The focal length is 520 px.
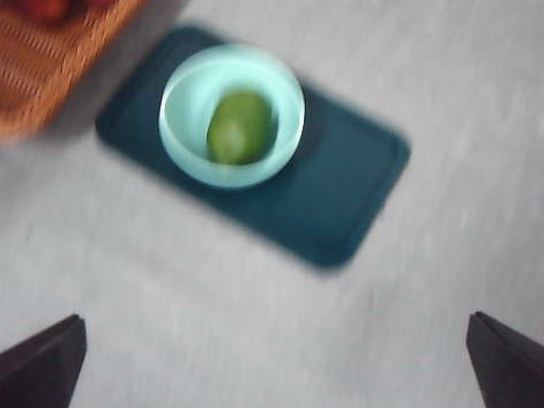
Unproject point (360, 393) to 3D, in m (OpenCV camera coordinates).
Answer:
(0.073, 0.155, 0.425)

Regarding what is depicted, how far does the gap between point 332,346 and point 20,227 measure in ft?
0.94

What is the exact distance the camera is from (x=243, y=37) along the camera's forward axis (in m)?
0.53

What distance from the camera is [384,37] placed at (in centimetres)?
53.7

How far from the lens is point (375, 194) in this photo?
47.8cm

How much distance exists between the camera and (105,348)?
42.4cm

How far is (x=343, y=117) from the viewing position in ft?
1.64

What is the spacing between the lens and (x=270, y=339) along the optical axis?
435mm

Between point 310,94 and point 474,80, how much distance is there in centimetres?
16.9

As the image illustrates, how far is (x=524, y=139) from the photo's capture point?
0.51 m

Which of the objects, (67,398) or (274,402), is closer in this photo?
(67,398)

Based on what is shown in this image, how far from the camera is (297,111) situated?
43.7 centimetres

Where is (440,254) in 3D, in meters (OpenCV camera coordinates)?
(0.152, 0.046, 0.467)

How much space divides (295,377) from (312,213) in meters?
0.14

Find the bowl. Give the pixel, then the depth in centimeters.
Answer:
(185, 138), 44.7 centimeters

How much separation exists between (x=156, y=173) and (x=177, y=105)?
0.07m

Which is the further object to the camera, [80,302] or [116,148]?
[116,148]

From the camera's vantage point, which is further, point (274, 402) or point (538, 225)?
point (538, 225)
